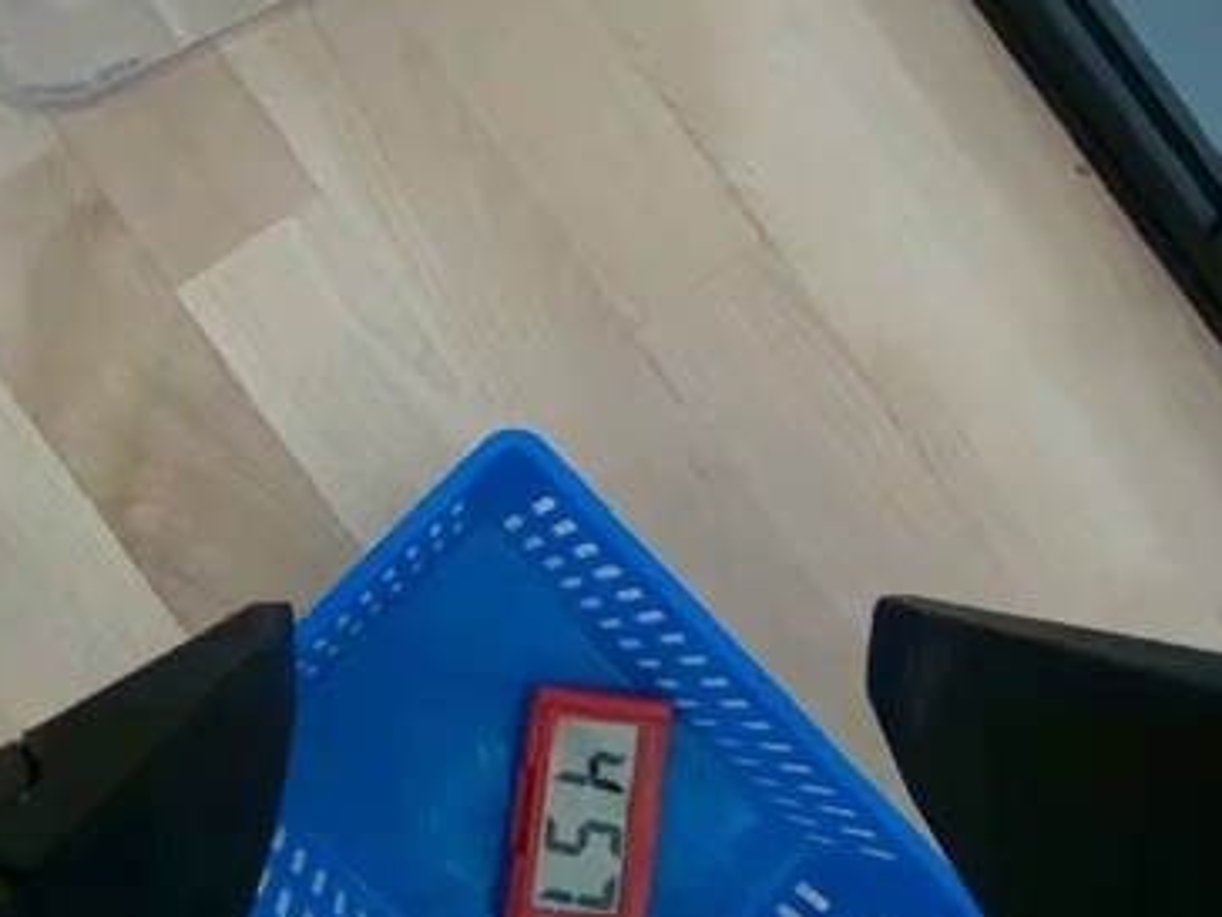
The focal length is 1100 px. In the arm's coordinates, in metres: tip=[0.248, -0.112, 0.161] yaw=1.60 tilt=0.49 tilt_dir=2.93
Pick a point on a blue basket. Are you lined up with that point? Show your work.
Blue basket: pixel (511, 599)
Where the gripper would land: (453, 621)
Error right in the picture ≈ 0.015 m
Error up in the picture ≈ 0.006 m
Picture right, in the arm's axes = (cos(yaw), sin(yaw)) = (cos(1.60), sin(1.60)) = (-0.029, 1.000)
Picture up, in the arm's axes = (-sin(yaw), cos(yaw)) = (-1.000, -0.029)
Move = error right × picture right + error up × picture up = 0.015 × (-0.029, 1.000) + 0.006 × (-1.000, -0.029) = (-0.006, 0.015) m
New position = tip + move = (0.248, -0.112) + (-0.006, 0.015) = (0.242, -0.097) m
Length of the move = √((-0.006)² + 0.015²) = 0.016 m
Lined up (within 0.02 m)? 0.016 < 0.02, so yes
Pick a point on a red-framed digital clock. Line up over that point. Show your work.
Red-framed digital clock: pixel (592, 744)
Where the gripper would land: (453, 621)
Error right in the picture ≈ 0.034 m
Error up in the picture ≈ -0.030 m
Picture right, in the arm's axes = (cos(yaw), sin(yaw)) = (cos(1.60), sin(1.60)) = (-0.029, 1.000)
Picture up, in the arm's axes = (-sin(yaw), cos(yaw)) = (-1.000, -0.029)
Move = error right × picture right + error up × picture up = 0.034 × (-0.029, 1.000) + (-0.030) × (-1.000, -0.029) = (0.029, 0.035) m
New position = tip + move = (0.248, -0.112) + (0.029, 0.035) = (0.277, -0.077) m
Length of the move = √(0.029² + 0.035²) = 0.045 m
Lined up already (within 0.02 m)? 0.045 ≥ 0.02, so no
